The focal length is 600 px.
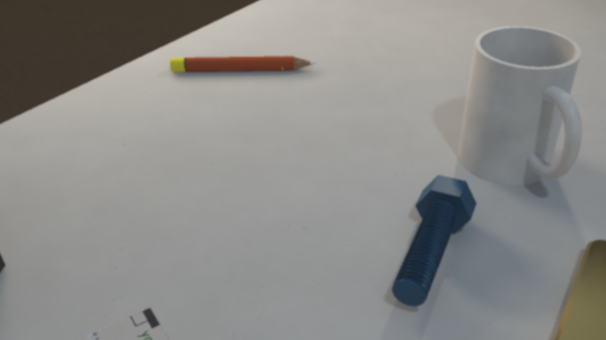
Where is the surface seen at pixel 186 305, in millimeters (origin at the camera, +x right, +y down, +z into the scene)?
(-66, 78, 339)

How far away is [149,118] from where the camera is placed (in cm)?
51.0

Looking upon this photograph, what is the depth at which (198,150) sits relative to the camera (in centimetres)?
46.8

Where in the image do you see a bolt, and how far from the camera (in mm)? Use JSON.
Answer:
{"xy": [432, 236], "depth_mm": 344}

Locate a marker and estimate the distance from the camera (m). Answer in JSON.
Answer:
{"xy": [237, 63], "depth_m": 0.566}

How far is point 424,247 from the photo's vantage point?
335mm

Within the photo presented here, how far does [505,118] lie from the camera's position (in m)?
0.391

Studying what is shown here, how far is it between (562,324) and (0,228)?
352mm

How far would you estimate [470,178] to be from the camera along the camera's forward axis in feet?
1.400

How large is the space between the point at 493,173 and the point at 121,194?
10.39 inches

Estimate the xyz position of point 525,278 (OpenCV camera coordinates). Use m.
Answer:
(0.132, 0.064, 0.347)

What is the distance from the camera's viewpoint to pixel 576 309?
31.1cm

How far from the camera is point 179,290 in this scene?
349 mm

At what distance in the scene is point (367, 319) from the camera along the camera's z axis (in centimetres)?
32.6

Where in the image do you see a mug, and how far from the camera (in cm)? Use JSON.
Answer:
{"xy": [520, 106], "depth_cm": 38.2}
